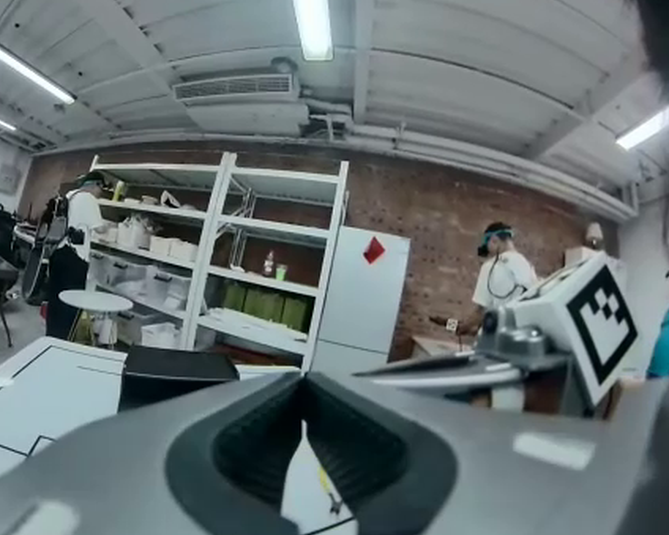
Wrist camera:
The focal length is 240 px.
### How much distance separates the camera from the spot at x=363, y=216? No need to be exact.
In this image, the depth of the spot at x=363, y=216 is roughly 2.39 m.

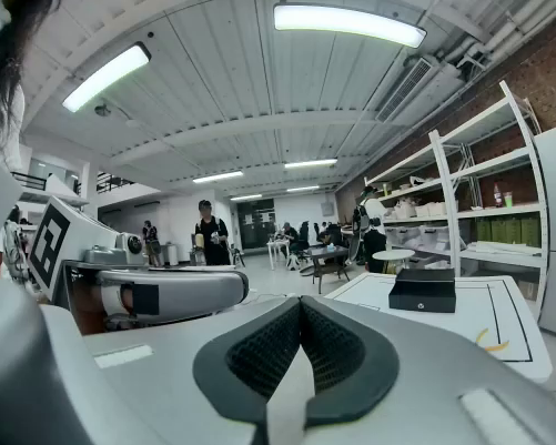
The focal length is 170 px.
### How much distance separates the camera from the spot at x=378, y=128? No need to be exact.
In this image, the depth of the spot at x=378, y=128 is roughly 2.76 m.

